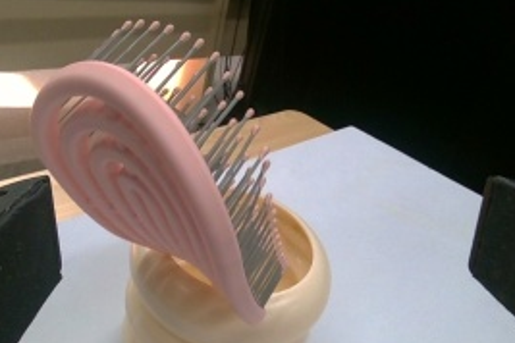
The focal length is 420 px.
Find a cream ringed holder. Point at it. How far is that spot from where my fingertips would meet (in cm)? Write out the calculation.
Where the fingertips would meet: pixel (257, 190), depth ≈ 11.2 cm
Cream ringed holder: pixel (226, 338), depth ≈ 18.2 cm
Forward = object depth - fingertip depth = 18.2 - 11.2 = 7.0 cm
Right of the fingertips ≈ -0.7 cm
Down from the fingertips ≈ 6.6 cm
Distance = sqrt(forward^2 + right^2 + down^2) = sqrt(7.0^2 + (-0.7)^2 + 6.6^2) = 9.6 cm
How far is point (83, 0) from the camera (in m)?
1.405
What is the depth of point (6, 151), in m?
1.542
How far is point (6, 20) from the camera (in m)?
1.291
